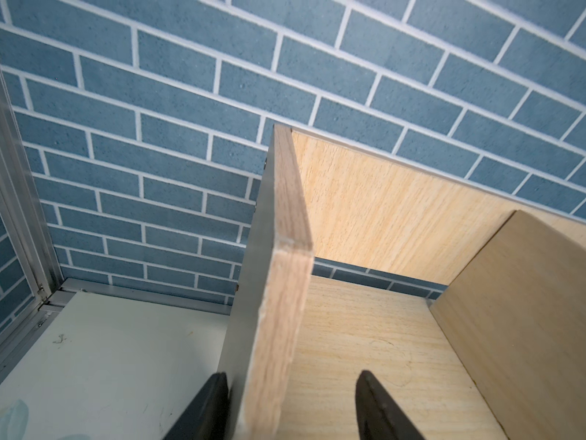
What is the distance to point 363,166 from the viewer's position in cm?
17.0

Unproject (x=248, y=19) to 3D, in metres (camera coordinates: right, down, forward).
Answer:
(-0.049, -0.204, 0.277)

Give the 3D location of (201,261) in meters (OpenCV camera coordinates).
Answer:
(-0.168, 0.073, 0.450)

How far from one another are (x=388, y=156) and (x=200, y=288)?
0.406 meters

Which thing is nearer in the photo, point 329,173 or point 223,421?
point 223,421

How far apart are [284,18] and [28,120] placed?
34.6cm

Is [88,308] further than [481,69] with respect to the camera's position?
Yes

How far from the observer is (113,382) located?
1.108 ft

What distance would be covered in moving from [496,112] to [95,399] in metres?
0.642

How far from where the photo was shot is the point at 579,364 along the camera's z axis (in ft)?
0.461

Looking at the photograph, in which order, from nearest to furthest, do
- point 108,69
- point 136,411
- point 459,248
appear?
point 459,248 < point 108,69 < point 136,411

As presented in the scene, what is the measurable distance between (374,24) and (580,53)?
0.250 m

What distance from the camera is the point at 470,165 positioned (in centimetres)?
36.9

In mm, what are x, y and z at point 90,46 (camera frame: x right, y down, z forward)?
(-229, -183, 286)

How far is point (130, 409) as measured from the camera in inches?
12.56

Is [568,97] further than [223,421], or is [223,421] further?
[568,97]

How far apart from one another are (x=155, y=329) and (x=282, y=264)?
0.449 meters

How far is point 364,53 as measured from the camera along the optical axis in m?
0.296

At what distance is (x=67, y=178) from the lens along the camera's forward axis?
364 mm

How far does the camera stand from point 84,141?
33.8cm

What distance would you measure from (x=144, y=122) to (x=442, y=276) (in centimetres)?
38.7

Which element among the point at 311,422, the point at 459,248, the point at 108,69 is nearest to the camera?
the point at 311,422

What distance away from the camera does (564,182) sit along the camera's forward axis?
1.263ft
